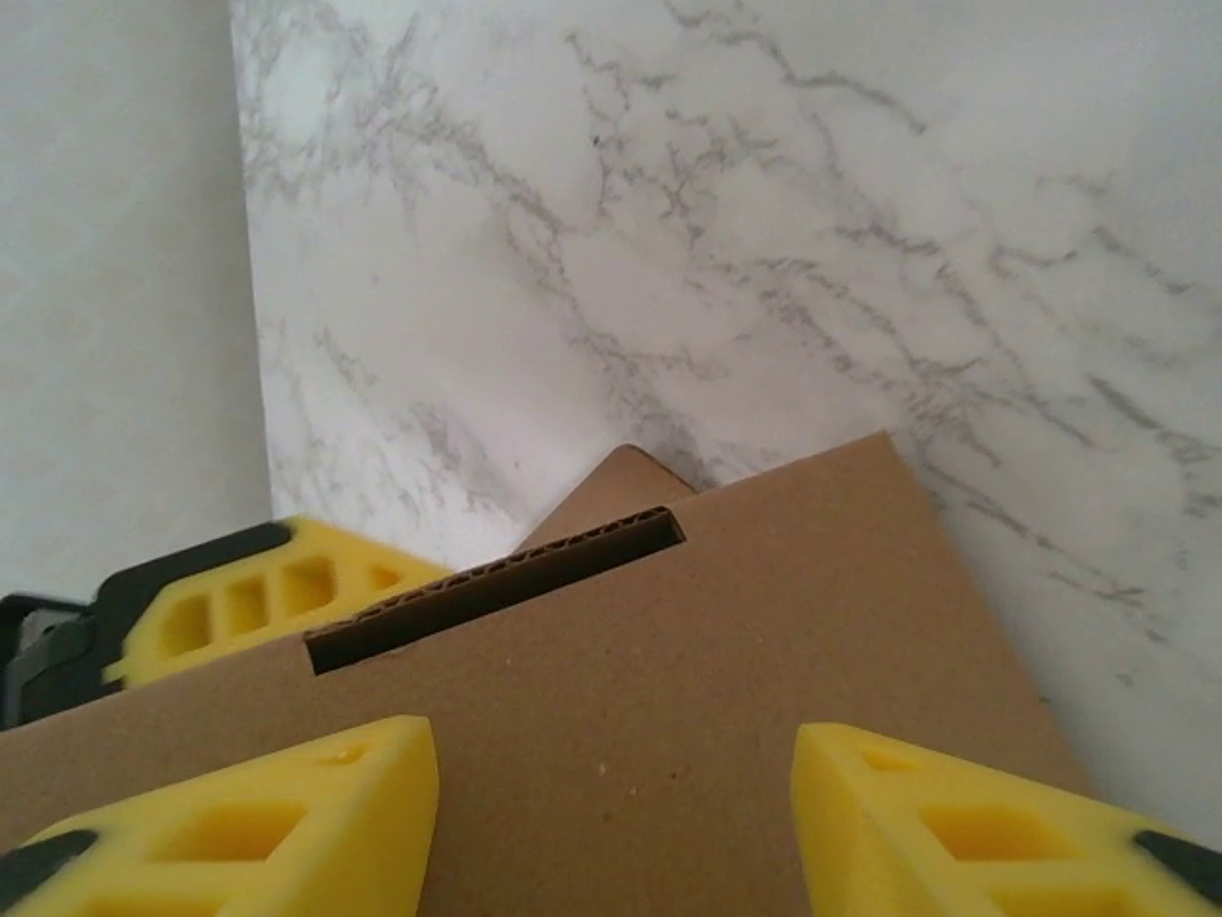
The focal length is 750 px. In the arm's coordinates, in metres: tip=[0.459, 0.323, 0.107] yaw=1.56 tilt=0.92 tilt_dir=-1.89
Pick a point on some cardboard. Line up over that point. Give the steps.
Cardboard: pixel (617, 679)
Where the gripper would land: (807, 669)
Gap right in the image ≈ -0.015 m
Gap up in the image ≈ 0.001 m
Image right, in the arm's axes = (cos(yaw), sin(yaw)) = (cos(1.56), sin(1.56)) = (0.011, 1.000)
Image up, in the arm's axes = (-sin(yaw), cos(yaw)) = (-1.000, 0.011)
Move = gap right × image right + gap up × image up = -0.015 × (0.011, 1.000) + 0.001 × (-1.000, 0.011) = (-0.001, -0.015) m
New position = tip + move = (0.459, 0.323) + (-0.001, -0.015) = (0.458, 0.308) m
Length of the move = √((-0.001)² + (-0.015)²) = 0.015 m
Lined up to begin with (within 0.02 m)? 0.015 < 0.02, so yes
